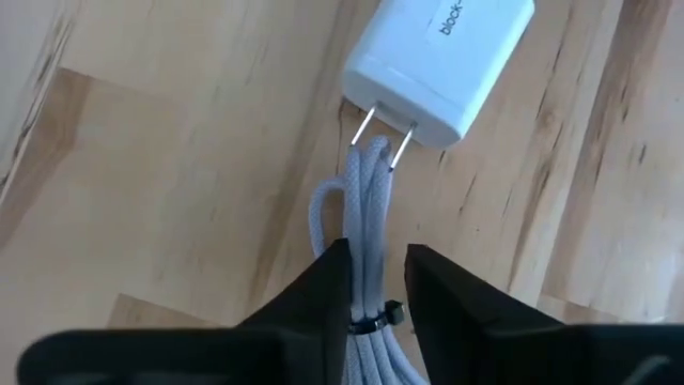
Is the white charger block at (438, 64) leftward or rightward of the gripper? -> Right
